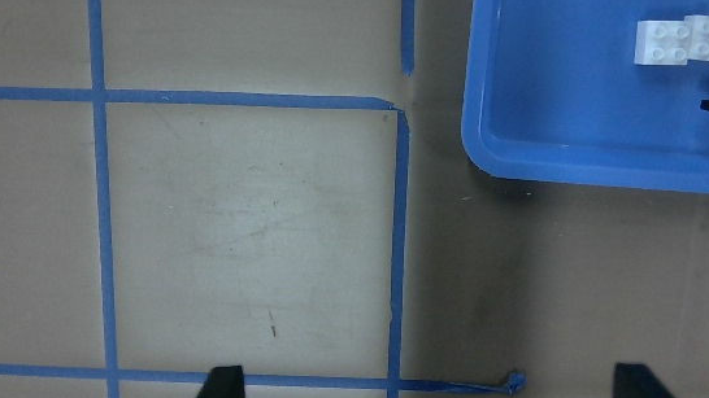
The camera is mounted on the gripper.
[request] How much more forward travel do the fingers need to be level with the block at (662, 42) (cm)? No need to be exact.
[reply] Around 29 centimeters to go.
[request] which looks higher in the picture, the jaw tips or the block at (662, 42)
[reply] In the picture, the block at (662, 42) appears higher than the jaw tips.
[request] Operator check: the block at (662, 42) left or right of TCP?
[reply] That's right.
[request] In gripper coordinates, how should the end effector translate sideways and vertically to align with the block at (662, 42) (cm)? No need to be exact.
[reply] You'd move 19 centimeters right and 11 centimeters up.
